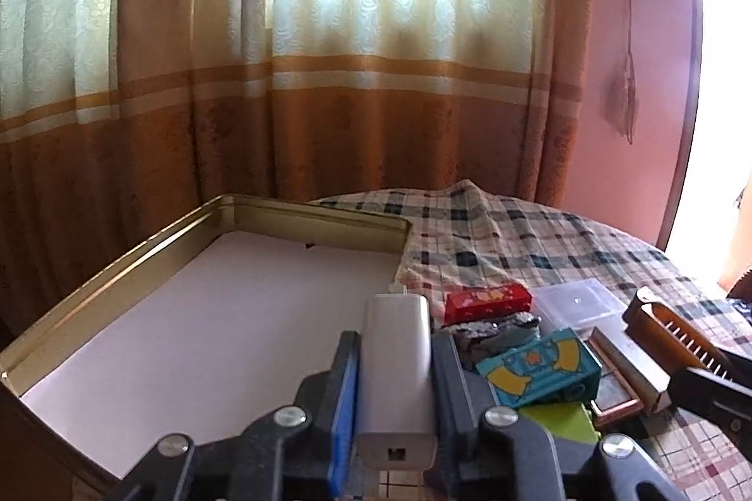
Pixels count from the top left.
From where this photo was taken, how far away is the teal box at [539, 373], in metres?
0.190 m
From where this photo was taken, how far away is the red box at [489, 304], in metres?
0.263 m
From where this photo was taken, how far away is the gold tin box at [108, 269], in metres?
0.217 m
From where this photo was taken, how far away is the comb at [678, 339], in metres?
0.129 m
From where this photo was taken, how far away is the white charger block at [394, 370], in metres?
0.099 m
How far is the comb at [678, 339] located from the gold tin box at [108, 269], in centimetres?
33.4 cm
